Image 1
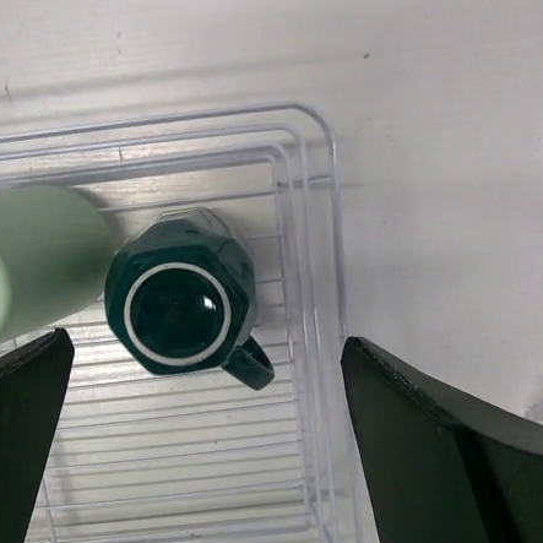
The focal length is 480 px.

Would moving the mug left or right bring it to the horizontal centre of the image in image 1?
Right.
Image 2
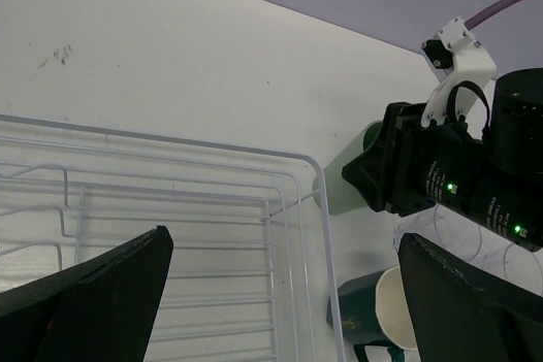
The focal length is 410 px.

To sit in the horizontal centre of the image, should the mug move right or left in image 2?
Left.
